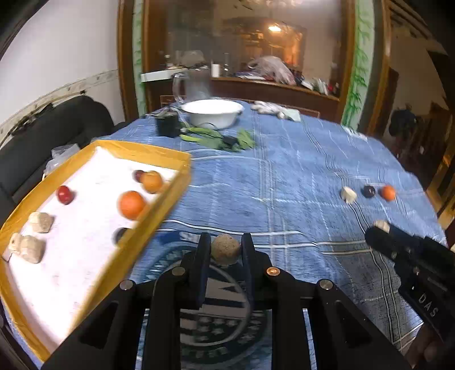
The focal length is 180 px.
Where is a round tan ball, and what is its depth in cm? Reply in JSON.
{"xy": [225, 250], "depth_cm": 11.2}
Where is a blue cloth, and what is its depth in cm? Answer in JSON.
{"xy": [284, 171], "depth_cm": 26.6}
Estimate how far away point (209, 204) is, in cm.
22.3
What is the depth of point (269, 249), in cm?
17.7
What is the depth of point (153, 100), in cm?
101.1
